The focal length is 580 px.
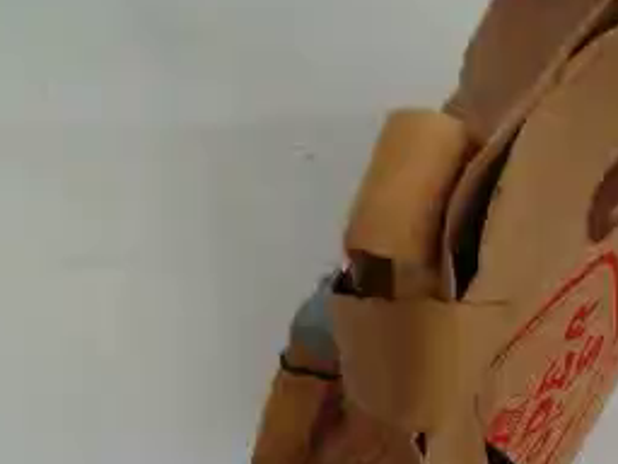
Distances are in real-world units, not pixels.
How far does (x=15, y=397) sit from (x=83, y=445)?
5.3cm

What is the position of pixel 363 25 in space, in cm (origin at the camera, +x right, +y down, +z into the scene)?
(4.2, -13.9, 45.0)

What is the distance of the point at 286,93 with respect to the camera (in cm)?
44.9

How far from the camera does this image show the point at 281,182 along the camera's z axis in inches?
17.48

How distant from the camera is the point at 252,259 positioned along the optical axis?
1.446 ft

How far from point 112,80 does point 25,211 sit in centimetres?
10.3

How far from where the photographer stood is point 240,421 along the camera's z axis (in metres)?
0.431

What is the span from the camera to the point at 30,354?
0.447 metres

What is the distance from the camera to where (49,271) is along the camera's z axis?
451 mm

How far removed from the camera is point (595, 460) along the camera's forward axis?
405mm

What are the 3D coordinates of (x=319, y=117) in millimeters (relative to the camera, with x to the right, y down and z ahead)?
(11, -76, 446)

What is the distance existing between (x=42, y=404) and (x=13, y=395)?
0.062 ft

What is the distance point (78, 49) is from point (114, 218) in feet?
0.352

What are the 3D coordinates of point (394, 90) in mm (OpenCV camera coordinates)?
(63, -98, 444)

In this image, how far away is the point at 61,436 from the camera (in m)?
0.440

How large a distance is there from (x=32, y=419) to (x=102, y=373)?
56mm

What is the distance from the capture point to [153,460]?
0.433 meters
